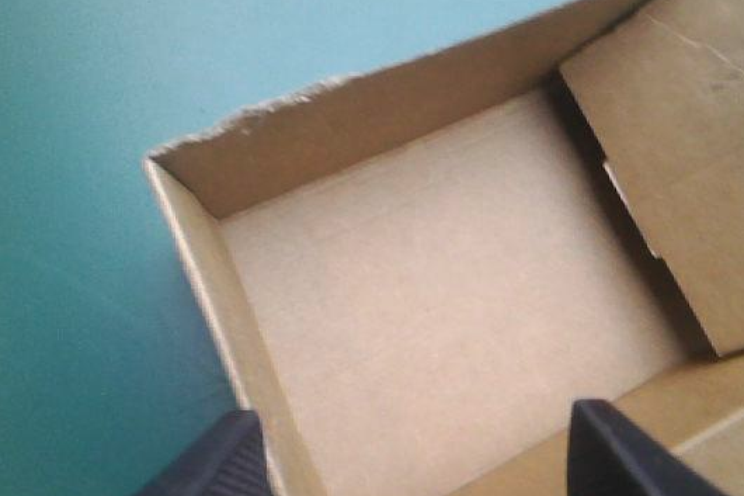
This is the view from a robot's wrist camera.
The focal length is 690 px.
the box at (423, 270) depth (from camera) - 36 cm
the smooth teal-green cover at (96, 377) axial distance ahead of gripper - 19 cm
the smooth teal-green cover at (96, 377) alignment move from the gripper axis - left 15 cm; down 9 cm
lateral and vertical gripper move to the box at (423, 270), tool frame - right 1 cm; down 6 cm
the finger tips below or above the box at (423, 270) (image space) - below
